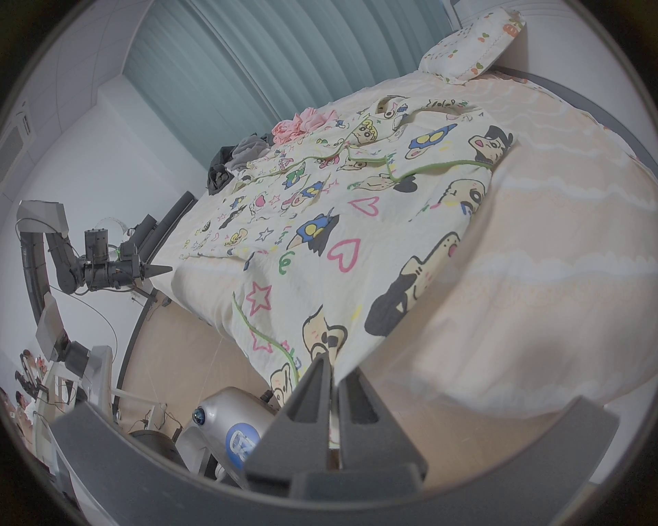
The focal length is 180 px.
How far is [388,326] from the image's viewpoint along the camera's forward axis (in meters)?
0.070

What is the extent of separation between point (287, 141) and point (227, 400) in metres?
0.836

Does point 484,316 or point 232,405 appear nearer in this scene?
point 484,316

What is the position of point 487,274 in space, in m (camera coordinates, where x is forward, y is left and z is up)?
(0.078, -0.089, -0.006)

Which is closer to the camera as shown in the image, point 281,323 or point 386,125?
point 281,323

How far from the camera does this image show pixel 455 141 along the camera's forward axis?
0.109 m

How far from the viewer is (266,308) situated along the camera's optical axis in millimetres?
130

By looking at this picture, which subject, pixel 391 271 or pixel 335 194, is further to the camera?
pixel 335 194

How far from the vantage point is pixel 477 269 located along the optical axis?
83mm

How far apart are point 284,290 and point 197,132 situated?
9.511ft

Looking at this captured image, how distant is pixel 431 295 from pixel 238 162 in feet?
2.549

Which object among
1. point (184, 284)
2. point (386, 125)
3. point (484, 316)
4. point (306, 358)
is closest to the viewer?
point (484, 316)

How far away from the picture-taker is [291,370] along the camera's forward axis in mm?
107

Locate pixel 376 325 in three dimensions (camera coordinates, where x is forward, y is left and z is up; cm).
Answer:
(7.1, -2.0, -2.6)

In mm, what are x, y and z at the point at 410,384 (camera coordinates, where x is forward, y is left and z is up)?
(78, -44, -65)

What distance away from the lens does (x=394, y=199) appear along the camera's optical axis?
0.388 feet

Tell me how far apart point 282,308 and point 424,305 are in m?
0.094

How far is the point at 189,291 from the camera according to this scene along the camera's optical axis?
10.54 inches

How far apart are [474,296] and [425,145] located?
13.9cm

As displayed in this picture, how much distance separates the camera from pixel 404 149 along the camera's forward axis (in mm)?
153

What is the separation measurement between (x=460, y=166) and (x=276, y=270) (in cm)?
16.6

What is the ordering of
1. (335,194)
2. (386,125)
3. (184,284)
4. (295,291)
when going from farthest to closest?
(184,284) > (386,125) > (335,194) > (295,291)

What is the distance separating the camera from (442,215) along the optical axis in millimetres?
83
